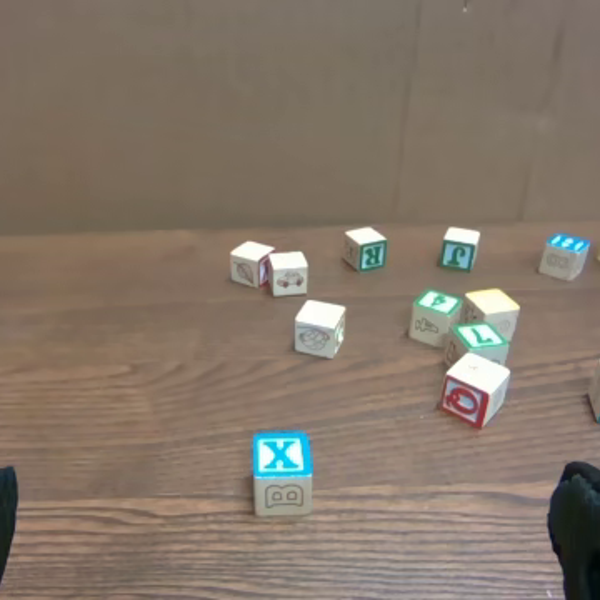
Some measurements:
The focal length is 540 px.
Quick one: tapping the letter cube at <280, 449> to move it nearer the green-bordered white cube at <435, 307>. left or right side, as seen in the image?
Left.
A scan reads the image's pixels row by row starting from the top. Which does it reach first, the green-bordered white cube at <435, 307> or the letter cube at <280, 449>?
The green-bordered white cube.
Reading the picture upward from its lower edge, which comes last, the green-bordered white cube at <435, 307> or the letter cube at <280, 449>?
The green-bordered white cube.
